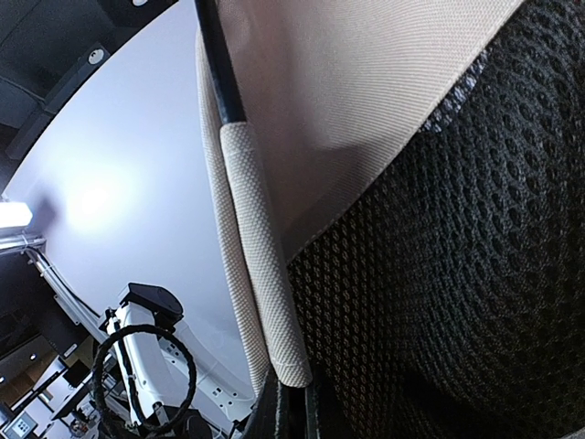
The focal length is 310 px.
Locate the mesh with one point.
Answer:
(457,274)

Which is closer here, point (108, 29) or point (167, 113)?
point (167, 113)

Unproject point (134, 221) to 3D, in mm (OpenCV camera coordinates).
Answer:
(-365, 8, 652)

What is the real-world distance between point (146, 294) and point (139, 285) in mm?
18

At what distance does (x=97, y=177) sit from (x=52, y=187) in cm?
14.3

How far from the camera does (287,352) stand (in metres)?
0.080

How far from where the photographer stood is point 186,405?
0.279 m

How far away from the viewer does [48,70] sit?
6.648 feet

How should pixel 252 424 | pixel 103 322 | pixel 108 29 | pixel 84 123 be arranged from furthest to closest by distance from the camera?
pixel 108 29, pixel 84 123, pixel 103 322, pixel 252 424

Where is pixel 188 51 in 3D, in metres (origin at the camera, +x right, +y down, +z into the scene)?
(-0.251, -0.395, 0.642)

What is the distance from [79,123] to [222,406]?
0.704m

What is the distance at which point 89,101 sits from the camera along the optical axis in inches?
24.31

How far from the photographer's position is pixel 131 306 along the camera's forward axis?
39.1 cm

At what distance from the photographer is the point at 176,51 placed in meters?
0.637

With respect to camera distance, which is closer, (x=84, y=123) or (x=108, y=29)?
(x=84, y=123)

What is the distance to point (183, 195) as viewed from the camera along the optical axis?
66.3cm

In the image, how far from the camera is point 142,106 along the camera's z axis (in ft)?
2.089

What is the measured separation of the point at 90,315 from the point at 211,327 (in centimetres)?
31.4
